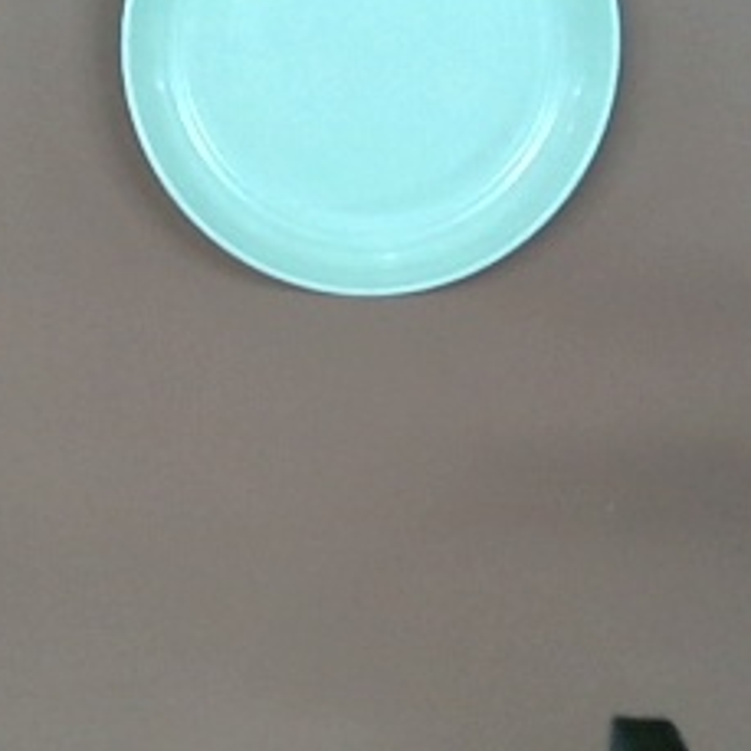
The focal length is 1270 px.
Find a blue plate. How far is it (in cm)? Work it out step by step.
Location: (368, 1)
Edge pixels: (122, 42), (618, 42)
Span in the image = 618 - 122 = 496 px
Physical span: about 19.8 cm
Depth = focal length * physical span / span in the image = 1270 * 19.8 / 496 = 50.7 cm
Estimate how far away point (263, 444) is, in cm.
57.1
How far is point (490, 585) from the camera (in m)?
0.59
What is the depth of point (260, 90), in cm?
52.9
